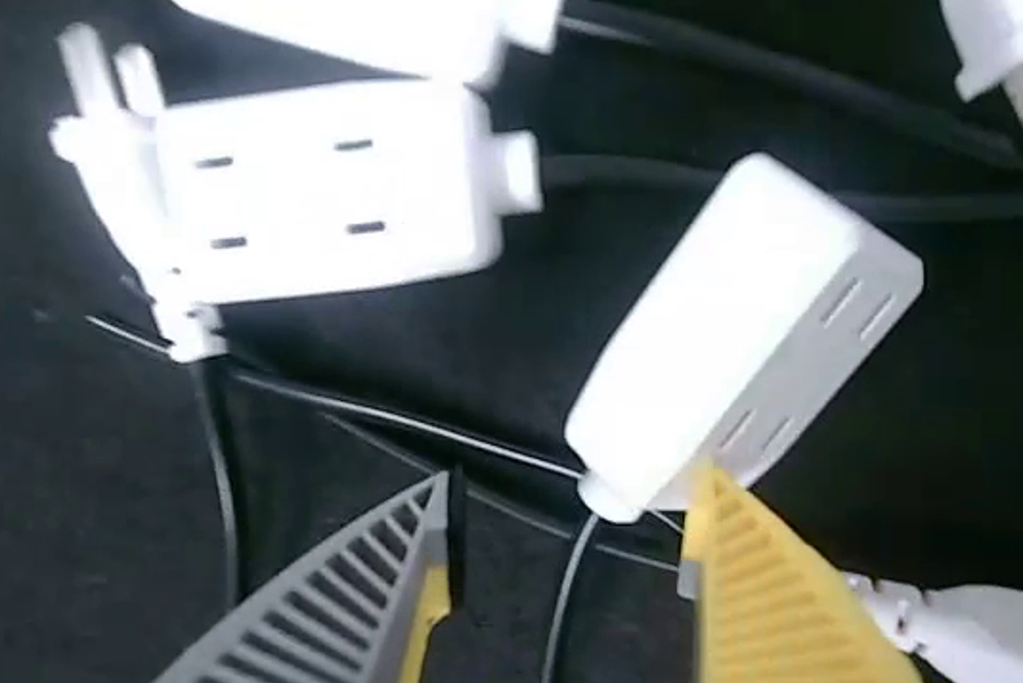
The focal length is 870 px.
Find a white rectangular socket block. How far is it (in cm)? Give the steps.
Position in the image: (781, 289)
Edges: (620, 521), (841, 207)
Span in pixels = sqrt((841 - 620)**2 + (521 - 207)**2) = 384 px
True span ~ 5.0 cm
Depth = focal length * true span / span in pixels = 870 * 5.0 / 384 = 11.3 cm
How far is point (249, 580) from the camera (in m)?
0.17
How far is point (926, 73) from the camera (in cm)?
13.1
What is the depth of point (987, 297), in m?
0.14
